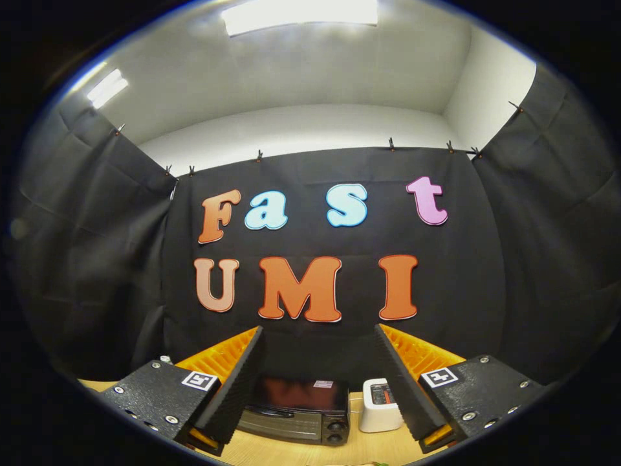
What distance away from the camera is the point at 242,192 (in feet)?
3.70

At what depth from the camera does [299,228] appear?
0.95 m

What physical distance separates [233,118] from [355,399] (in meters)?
3.19

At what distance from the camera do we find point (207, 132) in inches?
88.31

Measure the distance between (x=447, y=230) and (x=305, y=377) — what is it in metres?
0.95

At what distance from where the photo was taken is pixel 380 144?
1.14m

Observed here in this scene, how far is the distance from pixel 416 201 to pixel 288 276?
2.281 ft

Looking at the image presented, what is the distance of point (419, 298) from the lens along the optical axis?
2.359 feet

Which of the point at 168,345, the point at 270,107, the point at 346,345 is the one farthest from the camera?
the point at 270,107

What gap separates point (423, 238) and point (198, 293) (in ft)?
3.63

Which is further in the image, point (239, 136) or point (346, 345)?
point (239, 136)

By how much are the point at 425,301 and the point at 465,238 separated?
14.88 inches

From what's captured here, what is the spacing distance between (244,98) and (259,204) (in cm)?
211.4

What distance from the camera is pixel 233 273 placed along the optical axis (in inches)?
36.50

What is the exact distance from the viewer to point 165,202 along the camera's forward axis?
1.21 metres

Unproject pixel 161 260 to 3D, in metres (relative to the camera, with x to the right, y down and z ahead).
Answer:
(-0.904, 0.178, 1.041)

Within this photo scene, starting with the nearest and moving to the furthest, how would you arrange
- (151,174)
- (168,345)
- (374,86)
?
1. (168,345)
2. (151,174)
3. (374,86)

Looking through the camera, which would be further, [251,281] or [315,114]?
[315,114]

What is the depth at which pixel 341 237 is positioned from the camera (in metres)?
0.89

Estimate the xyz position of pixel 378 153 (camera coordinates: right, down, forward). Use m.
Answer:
(0.372, -0.507, 1.056)

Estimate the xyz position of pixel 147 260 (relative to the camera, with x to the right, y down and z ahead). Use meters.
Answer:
(-0.946, 0.168, 0.952)

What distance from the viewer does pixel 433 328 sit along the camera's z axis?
65.2cm
